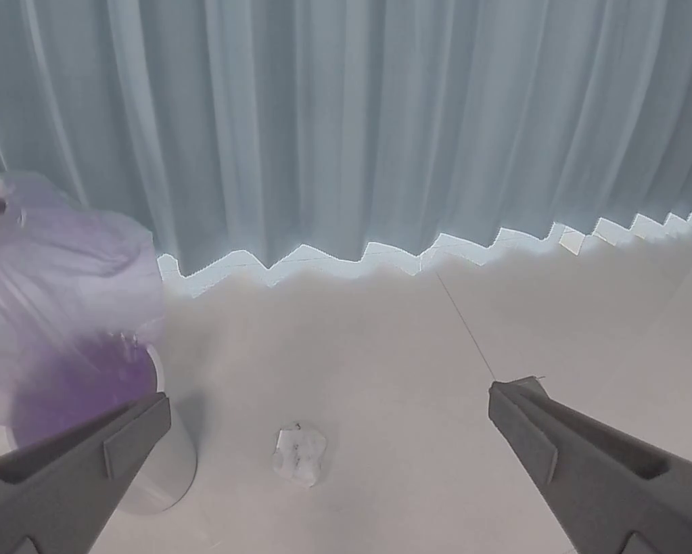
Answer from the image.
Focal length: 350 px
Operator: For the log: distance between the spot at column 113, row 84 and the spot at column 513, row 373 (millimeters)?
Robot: 1042 mm
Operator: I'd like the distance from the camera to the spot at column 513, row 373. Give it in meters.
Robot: 0.687 m
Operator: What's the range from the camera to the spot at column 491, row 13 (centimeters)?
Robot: 58.5 cm
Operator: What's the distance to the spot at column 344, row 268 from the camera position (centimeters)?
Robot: 93.8 cm
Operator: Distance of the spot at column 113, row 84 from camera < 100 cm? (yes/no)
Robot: Yes
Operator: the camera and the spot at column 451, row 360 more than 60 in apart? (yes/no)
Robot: No
